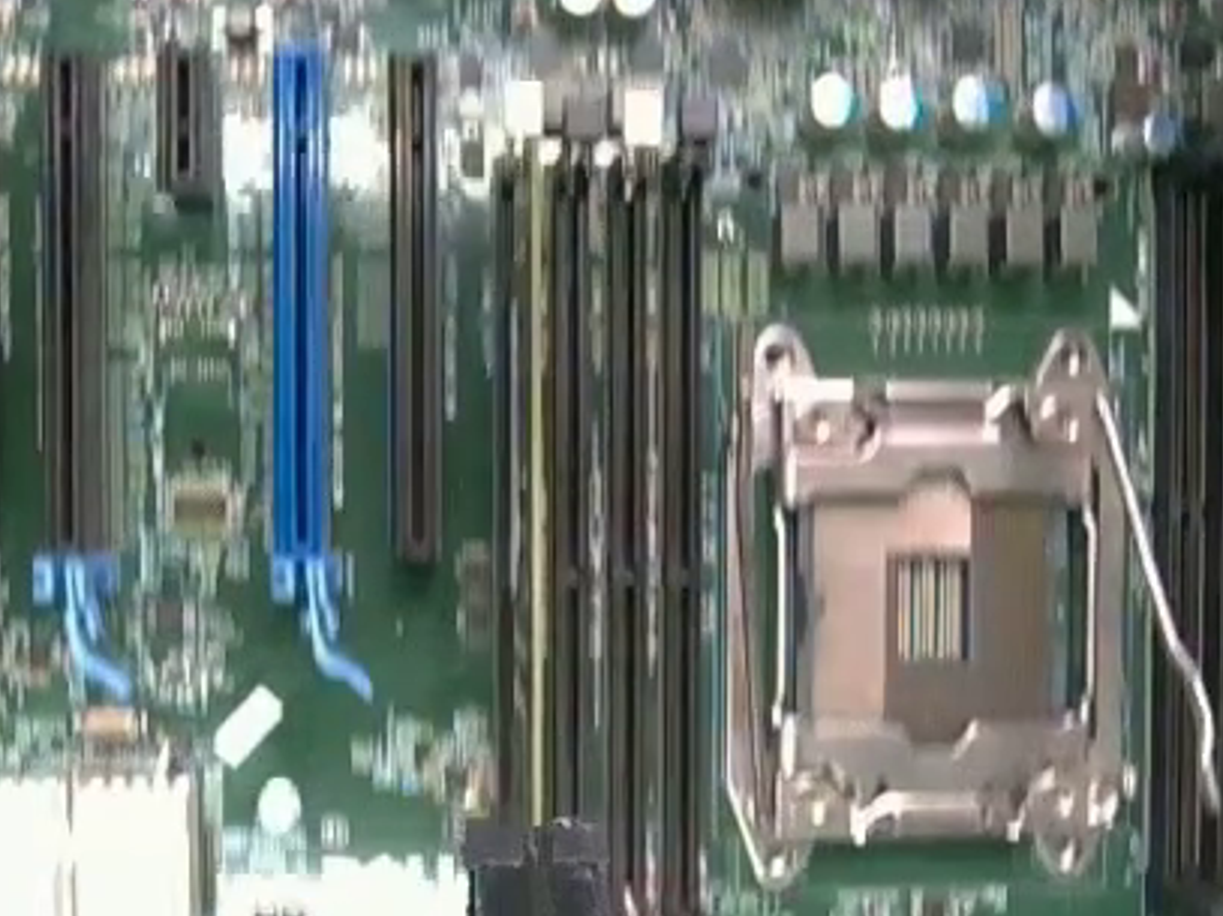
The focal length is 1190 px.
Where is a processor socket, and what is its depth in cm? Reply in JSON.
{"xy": [930, 527], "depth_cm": 21.9}
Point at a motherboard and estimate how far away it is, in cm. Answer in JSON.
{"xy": [677, 295], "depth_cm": 21.7}
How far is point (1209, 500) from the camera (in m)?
0.221
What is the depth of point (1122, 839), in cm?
22.5
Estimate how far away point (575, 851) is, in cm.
14.8
